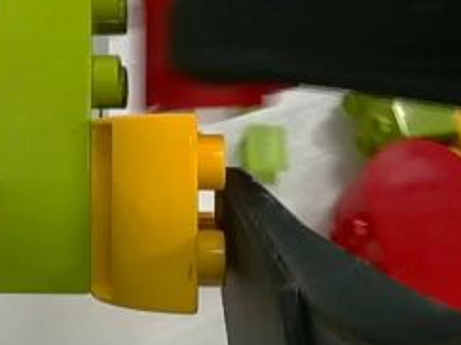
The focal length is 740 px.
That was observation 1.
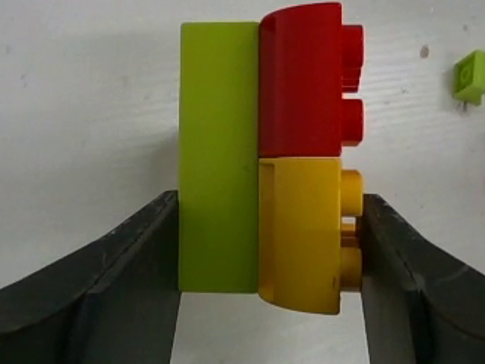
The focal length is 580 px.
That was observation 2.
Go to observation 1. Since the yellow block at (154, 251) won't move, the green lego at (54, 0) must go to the right in the image to meet it.
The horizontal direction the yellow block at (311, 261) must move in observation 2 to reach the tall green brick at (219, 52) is left.
